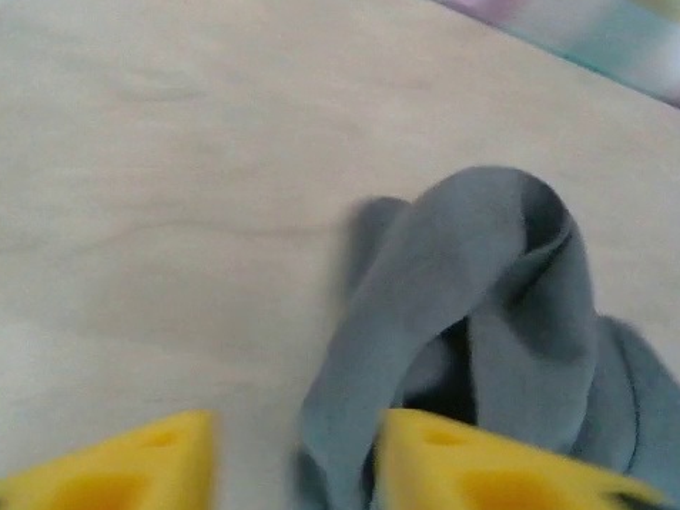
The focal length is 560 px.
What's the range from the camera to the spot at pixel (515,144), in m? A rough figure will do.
0.55 m
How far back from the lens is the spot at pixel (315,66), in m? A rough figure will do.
0.49 m
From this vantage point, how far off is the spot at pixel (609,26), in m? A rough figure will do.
0.66 m
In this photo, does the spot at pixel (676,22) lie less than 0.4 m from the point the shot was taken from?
no
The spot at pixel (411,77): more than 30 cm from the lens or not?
yes
